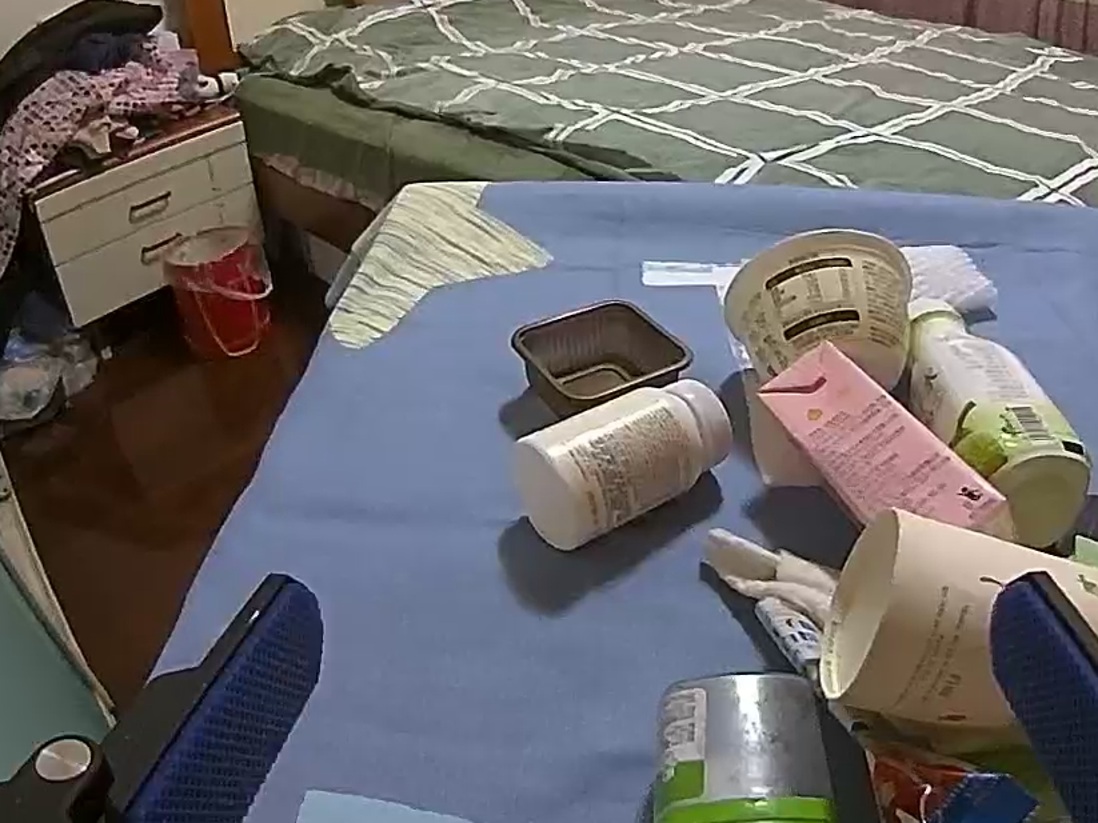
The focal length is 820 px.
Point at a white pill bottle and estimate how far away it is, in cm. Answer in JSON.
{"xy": [618, 463], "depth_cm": 30.7}
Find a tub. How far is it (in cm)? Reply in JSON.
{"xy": [817, 296], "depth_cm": 35.2}
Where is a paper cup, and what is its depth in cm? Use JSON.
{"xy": [971, 628], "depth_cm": 17.8}
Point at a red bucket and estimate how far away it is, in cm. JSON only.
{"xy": [220, 290], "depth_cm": 171.7}
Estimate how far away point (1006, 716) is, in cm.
17.8
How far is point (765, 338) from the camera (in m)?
0.367
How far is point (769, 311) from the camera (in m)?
0.365
